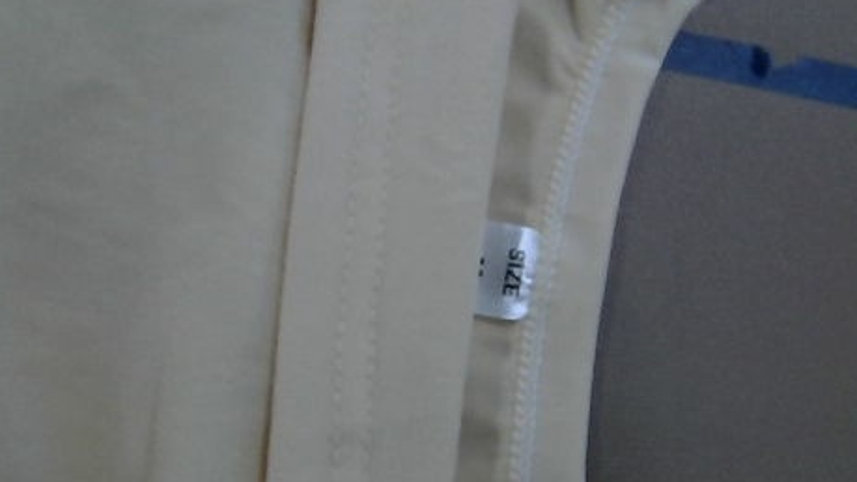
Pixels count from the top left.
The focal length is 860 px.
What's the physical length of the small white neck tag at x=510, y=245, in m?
0.02 metres

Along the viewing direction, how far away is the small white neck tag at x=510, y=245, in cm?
21 centimetres

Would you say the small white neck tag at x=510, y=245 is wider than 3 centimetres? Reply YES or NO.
NO

